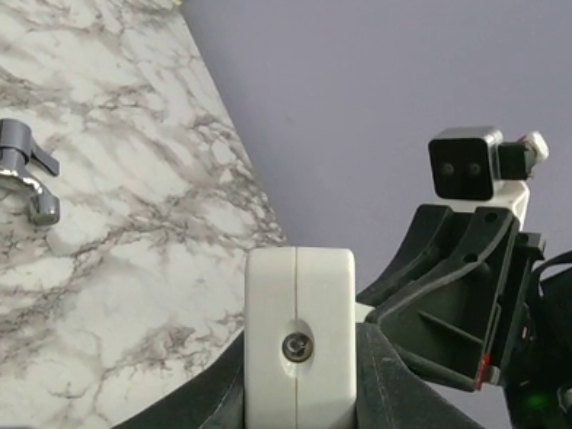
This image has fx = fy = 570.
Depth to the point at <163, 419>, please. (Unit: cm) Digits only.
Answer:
8.5
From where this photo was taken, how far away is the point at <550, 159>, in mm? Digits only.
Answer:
733
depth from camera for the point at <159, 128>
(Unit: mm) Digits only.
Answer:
724
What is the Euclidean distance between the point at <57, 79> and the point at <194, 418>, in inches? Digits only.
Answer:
23.1
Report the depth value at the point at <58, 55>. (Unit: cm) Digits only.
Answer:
62.9
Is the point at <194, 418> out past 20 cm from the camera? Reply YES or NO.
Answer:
NO
